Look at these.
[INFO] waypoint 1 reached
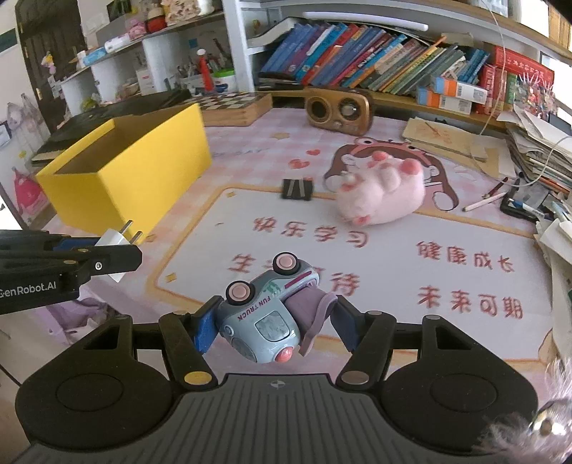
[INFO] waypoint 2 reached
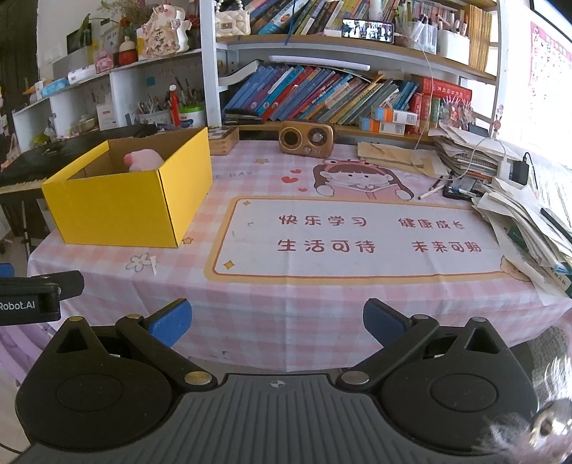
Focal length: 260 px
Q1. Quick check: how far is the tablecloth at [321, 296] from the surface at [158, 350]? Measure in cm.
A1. 24

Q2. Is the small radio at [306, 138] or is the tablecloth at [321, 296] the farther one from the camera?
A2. small radio

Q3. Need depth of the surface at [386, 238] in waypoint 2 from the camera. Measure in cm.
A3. 38

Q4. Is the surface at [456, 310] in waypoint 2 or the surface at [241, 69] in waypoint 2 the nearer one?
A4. surface at [456, 310] in waypoint 2

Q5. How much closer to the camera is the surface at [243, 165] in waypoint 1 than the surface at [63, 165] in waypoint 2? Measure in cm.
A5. 24

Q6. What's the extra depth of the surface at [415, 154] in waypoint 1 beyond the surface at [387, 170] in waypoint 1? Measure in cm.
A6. 17

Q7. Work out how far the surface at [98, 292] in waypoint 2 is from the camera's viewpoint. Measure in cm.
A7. 34

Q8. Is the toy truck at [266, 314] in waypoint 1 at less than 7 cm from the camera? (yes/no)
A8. No.

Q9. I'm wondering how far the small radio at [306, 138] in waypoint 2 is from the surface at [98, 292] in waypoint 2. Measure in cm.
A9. 55

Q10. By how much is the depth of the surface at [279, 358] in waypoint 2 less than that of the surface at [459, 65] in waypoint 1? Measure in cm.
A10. 7

